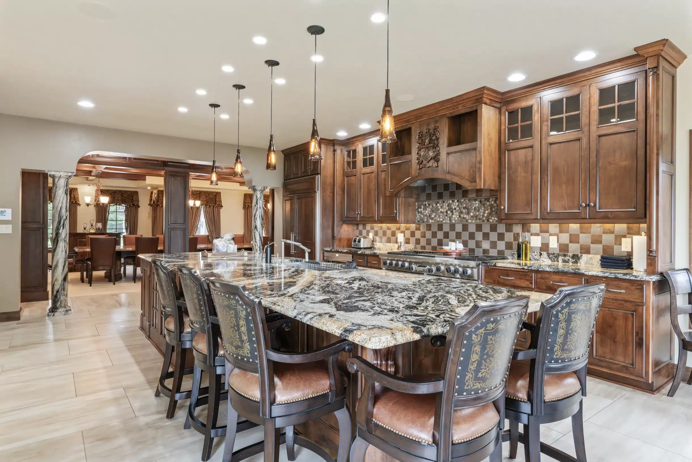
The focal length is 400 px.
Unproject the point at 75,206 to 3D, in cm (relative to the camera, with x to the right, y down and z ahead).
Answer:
(-820, -76, 1198)

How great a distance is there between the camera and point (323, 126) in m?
5.66

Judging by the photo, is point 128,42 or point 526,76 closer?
point 128,42

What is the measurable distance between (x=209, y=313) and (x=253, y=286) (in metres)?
0.34

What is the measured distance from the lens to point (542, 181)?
3850 millimetres

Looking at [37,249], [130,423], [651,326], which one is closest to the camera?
[130,423]

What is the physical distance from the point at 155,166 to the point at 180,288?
540 cm

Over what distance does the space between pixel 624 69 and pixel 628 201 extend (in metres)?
1.12

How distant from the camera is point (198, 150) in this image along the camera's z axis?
659 cm

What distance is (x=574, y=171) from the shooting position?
3604 millimetres

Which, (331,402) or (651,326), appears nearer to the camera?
(331,402)

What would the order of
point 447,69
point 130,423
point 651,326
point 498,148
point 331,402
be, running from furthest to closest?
point 498,148, point 447,69, point 651,326, point 130,423, point 331,402

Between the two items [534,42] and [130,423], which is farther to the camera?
[534,42]

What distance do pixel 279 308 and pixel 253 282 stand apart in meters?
0.82

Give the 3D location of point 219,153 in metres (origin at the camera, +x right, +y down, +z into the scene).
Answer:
(-2.17, -1.33, 6.81)

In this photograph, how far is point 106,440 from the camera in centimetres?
230

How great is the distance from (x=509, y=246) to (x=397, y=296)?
9.61 feet

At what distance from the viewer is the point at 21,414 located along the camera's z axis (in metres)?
2.61

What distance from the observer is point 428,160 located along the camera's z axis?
186 inches

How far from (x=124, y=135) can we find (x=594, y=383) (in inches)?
260

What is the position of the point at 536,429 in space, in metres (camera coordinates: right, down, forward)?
(0.78, 0.81, 1.62)

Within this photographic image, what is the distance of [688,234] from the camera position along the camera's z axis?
10.9 ft

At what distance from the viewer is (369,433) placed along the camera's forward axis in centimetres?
137
